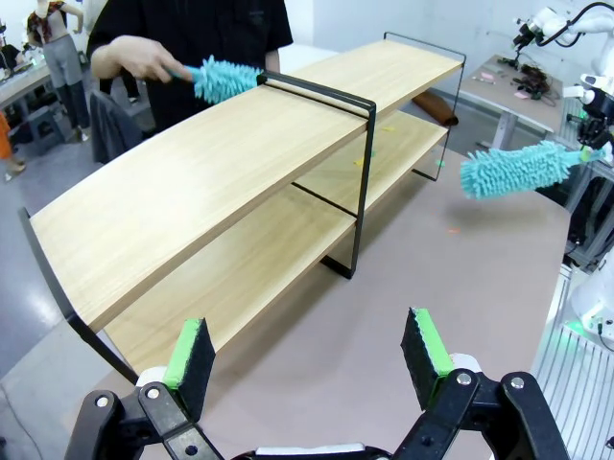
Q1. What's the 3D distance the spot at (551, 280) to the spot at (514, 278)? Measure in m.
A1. 0.104 m.

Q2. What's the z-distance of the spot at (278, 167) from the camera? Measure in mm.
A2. 354 mm.

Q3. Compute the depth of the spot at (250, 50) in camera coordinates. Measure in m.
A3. 0.847 m.

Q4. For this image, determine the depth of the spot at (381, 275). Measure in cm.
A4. 68.2 cm.

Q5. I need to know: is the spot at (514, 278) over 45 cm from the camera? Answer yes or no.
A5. Yes.

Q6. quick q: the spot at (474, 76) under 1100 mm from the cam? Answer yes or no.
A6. No.

